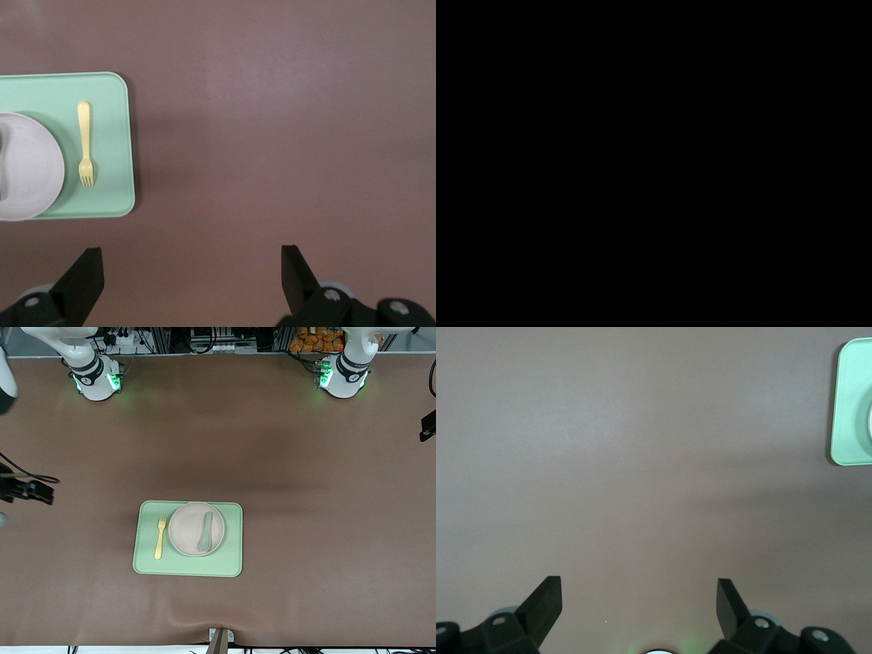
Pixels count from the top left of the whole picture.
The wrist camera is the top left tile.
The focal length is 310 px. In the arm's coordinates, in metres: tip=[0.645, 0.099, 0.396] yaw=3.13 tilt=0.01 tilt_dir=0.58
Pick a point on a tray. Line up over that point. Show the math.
Tray: pixel (112, 100)
Where the gripper would land: (207, 145)
Offset right in the image: about -0.168 m
Offset up in the image: about 0.083 m
Image right, in the arm's axes = (cos(yaw), sin(yaw)) = (cos(3.13), sin(3.13)) = (-1.000, 0.012)
Image up, in the arm's axes = (-sin(yaw), cos(yaw)) = (-0.012, -1.000)
Move = offset right * image right + offset up * image up = -0.168 * (-1.000, 0.012) + 0.083 * (-0.012, -1.000) = (0.167, -0.085) m
Goal = tip + move = (0.645, 0.099) + (0.167, -0.085) = (0.812, 0.014) m
Distance to move = sqrt(0.167^2 + (-0.085)^2) = 0.187 m
Lined up before the move (within 0.02 m)? 0.187 >= 0.02, so no
